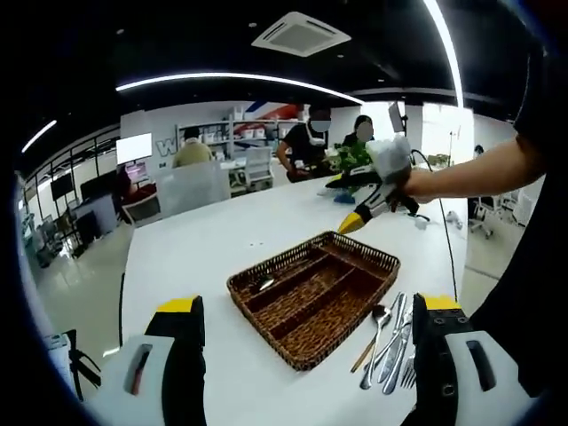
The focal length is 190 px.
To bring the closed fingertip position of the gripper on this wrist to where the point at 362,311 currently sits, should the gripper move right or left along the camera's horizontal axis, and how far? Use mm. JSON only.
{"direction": "right", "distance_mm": 115}

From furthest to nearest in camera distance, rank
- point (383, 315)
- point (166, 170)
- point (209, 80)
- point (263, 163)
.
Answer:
1. point (209, 80)
2. point (263, 163)
3. point (166, 170)
4. point (383, 315)

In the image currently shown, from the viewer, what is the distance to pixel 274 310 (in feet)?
1.175

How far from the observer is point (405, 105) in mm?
4111

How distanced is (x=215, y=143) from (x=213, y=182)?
3.718 meters

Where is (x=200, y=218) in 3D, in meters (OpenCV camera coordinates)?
(-0.503, 0.002, 0.838)

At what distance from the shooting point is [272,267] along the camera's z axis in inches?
18.45

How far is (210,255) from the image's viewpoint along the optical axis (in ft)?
1.821

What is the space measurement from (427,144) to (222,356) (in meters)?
5.587

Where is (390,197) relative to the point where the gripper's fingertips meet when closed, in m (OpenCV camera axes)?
(0.146, -0.084, 0.155)

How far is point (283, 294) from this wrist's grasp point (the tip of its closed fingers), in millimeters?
301

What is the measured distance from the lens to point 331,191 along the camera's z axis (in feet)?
3.830

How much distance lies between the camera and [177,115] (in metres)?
3.314

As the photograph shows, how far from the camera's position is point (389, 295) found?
1.253 feet

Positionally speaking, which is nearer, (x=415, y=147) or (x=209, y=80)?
(x=209, y=80)

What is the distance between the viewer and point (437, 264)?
45.3 cm

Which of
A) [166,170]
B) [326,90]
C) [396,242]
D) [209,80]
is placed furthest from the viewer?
[326,90]

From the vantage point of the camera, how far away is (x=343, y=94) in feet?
14.095

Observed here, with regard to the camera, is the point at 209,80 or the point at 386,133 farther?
the point at 386,133

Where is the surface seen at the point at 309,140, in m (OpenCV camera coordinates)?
(0.070, -0.676, 1.538)

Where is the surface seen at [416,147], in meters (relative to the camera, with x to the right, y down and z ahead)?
(3.204, -1.958, 4.235)

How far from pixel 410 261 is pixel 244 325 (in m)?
0.483

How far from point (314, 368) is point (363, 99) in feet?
21.111

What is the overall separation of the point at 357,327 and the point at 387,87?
18.126 feet

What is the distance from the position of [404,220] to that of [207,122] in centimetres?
481.7

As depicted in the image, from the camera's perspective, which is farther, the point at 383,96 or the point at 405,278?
the point at 383,96

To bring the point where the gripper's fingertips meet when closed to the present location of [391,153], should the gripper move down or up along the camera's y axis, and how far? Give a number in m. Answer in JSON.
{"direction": "up", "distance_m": 0.155}
